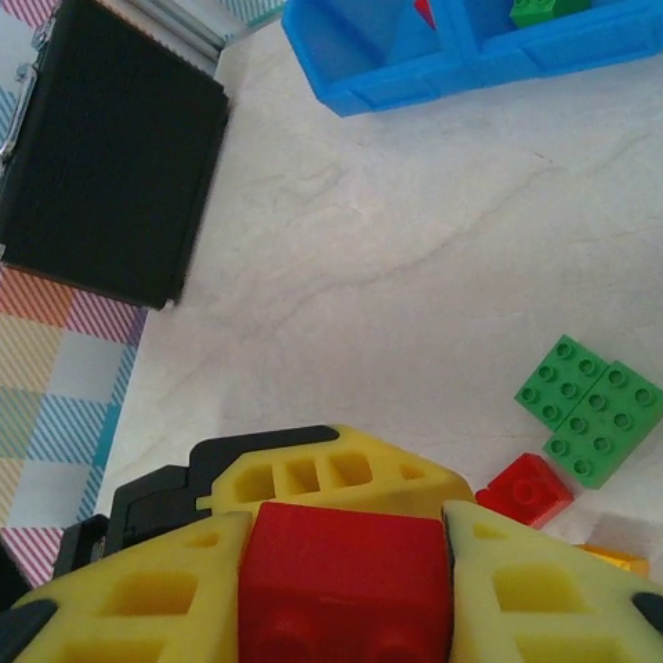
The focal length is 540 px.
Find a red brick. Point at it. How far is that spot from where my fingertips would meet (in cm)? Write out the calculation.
Where the fingertips would meet: pixel (340, 537), depth ~ 9.3 cm
Red brick: pixel (346, 594), depth ~ 7.2 cm
Forward = object depth - fingertip depth = 7.2 - 9.3 = -2.1 cm
Right of the fingertips ~ 0.0 cm
Down from the fingertips ~ 0.0 cm
Total distance = sqrt(forward**2 + right**2 + down**2) = sqrt((-2.1)**2 + 0.0**2 + 0.0**2) = 2.1 cm
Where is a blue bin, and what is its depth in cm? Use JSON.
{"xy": [518, 64], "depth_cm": 35.2}
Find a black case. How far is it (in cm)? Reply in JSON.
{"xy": [104, 154], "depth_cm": 58.2}
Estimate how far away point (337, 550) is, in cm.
7.9
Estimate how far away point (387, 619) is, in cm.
7.2
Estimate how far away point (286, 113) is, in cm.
61.1
